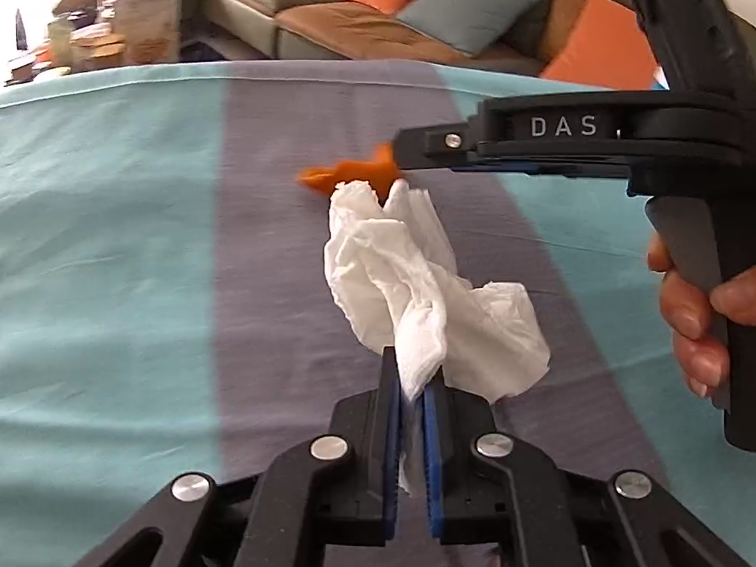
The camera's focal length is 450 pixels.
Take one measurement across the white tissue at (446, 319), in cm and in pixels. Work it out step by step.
Physical size ≈ 8.1 cm
Edges: (337, 187), (509, 395)
Size in the image = √((509 − 337)² + (395 − 187)²) = 270 px
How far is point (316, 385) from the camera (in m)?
0.146
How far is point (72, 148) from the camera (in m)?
0.199
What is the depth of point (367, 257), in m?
0.119
